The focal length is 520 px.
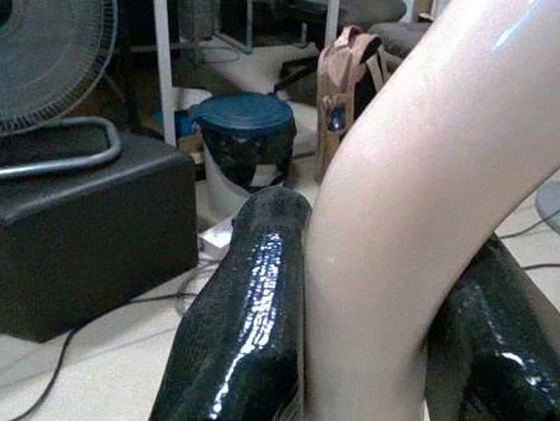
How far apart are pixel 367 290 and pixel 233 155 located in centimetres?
106.2

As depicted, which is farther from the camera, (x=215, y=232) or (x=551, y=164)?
(x=215, y=232)

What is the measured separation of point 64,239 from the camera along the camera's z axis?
0.878 meters

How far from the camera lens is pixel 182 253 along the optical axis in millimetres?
1071

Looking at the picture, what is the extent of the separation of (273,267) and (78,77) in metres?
0.910

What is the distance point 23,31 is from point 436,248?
2.939ft

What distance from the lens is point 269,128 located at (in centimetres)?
110.2

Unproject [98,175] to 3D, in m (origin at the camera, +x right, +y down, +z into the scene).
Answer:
(-0.305, -0.061, 0.894)

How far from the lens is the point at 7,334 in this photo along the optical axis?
0.952 metres

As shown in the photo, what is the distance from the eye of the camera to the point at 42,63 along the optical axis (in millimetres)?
839

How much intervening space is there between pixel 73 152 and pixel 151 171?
139mm

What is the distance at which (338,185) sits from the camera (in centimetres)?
7.1

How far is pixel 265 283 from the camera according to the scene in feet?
0.208

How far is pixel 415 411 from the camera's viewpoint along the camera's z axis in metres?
0.079

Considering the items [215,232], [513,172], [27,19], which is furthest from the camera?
[215,232]

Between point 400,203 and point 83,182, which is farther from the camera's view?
point 83,182

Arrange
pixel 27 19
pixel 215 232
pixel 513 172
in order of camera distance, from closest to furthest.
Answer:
pixel 513 172 → pixel 27 19 → pixel 215 232

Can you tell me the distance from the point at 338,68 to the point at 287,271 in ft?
3.935

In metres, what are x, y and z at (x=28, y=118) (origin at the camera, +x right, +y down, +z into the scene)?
(-0.415, -0.153, 0.882)

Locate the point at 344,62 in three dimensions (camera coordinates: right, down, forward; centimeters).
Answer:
(15.1, -35.0, 120.1)

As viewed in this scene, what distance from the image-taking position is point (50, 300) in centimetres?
91.5

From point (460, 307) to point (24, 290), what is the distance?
93.1 centimetres

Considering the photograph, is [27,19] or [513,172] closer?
[513,172]
